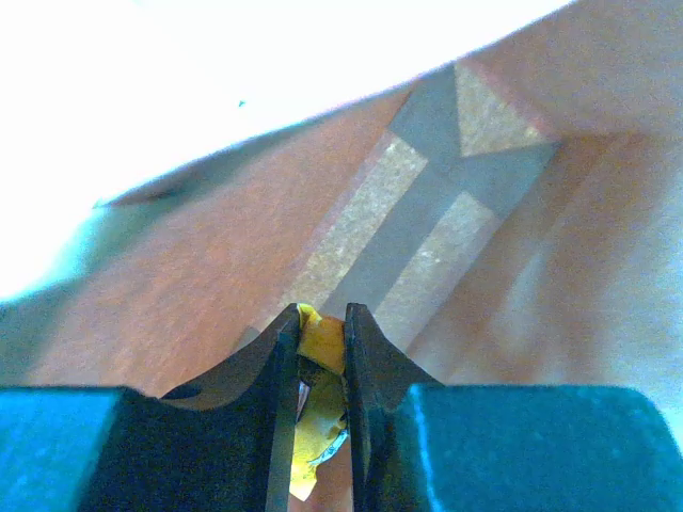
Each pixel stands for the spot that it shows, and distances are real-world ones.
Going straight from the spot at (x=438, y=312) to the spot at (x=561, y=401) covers 258 mm.
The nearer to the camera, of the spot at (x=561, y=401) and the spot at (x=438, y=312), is the spot at (x=561, y=401).
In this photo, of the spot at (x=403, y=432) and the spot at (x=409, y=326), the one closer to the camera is the spot at (x=403, y=432).
